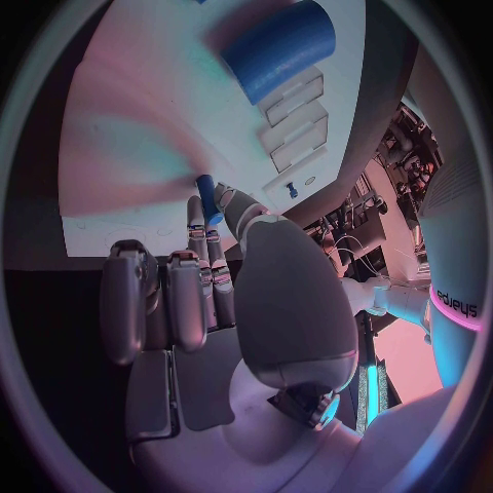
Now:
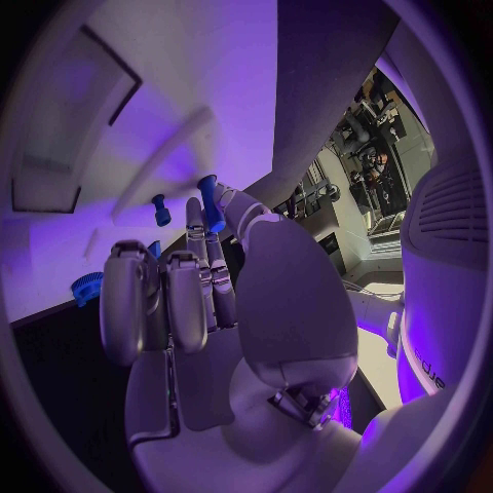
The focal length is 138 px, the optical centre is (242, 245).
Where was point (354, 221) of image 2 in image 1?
[402, 236]
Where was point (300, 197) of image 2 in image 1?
[348, 209]
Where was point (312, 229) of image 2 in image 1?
[360, 241]
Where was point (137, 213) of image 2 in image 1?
[276, 191]
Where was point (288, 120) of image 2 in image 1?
[349, 150]
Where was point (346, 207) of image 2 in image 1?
[394, 221]
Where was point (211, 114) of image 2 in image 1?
[323, 150]
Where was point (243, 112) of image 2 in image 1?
[333, 149]
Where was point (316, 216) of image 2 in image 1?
[364, 228]
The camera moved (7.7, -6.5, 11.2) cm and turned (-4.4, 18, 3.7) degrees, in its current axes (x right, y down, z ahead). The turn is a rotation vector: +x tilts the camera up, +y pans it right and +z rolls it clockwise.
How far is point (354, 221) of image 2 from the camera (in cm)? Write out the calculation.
In image 1: (402, 236)
Lens distortion: too large to triangulate
Depth by eye ≈ 254.8 cm
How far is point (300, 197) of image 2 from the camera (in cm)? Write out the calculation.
In image 1: (348, 209)
Lens distortion: too large to triangulate
Depth by eye ≈ 130.5 cm
